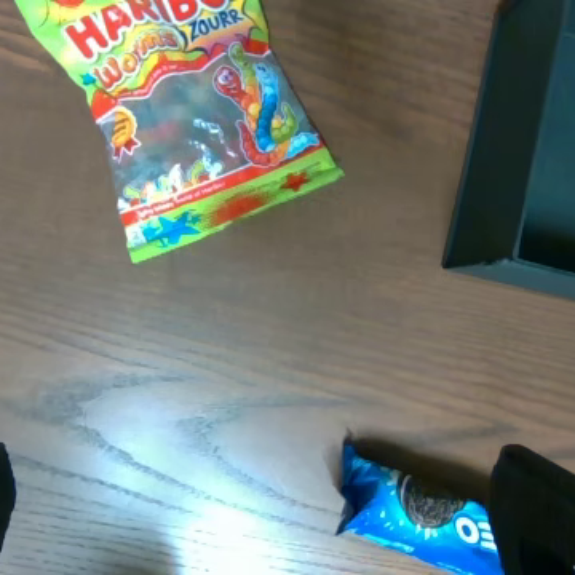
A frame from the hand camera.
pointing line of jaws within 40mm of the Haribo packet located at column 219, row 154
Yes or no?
Yes

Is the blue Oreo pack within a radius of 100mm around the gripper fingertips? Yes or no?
No

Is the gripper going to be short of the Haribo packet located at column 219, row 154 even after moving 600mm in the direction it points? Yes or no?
No

